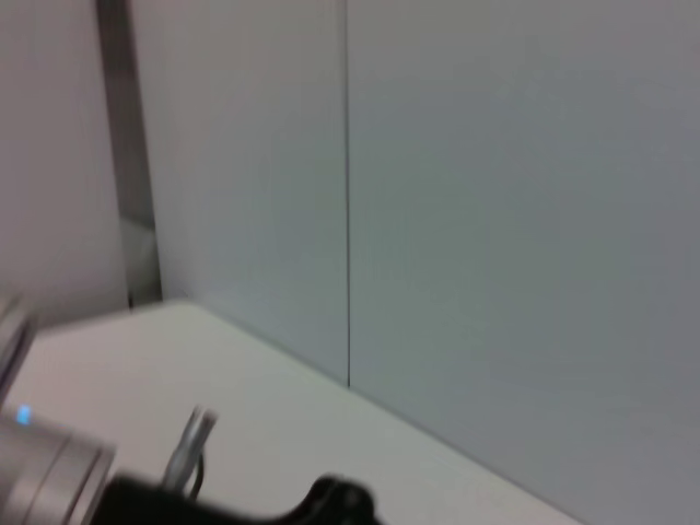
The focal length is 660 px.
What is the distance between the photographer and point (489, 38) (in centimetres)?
42.4

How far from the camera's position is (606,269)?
0.395 meters

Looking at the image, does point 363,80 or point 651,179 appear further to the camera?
point 363,80

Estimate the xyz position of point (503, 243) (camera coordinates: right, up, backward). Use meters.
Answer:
(0.099, 0.014, -0.448)

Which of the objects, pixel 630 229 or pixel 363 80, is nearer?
pixel 630 229

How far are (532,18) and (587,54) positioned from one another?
0.044 metres

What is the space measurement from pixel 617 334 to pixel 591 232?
2.48 inches

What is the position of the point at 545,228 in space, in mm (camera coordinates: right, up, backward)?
(119, 23, -420)

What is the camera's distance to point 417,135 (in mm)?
486

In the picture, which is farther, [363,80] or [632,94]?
[363,80]

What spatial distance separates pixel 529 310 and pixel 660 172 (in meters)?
0.126

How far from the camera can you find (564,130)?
396 mm

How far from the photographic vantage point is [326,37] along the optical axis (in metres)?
0.540

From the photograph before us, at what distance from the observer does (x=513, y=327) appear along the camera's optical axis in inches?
18.00

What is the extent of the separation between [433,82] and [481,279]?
5.60 inches

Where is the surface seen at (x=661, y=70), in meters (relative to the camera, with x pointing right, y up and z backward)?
(0.158, 0.101, -0.347)

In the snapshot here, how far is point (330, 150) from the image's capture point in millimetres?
567

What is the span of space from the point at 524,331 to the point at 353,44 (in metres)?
0.255

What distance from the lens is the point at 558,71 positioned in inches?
15.46

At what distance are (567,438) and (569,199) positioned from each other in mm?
161

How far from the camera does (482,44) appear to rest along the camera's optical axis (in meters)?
0.429
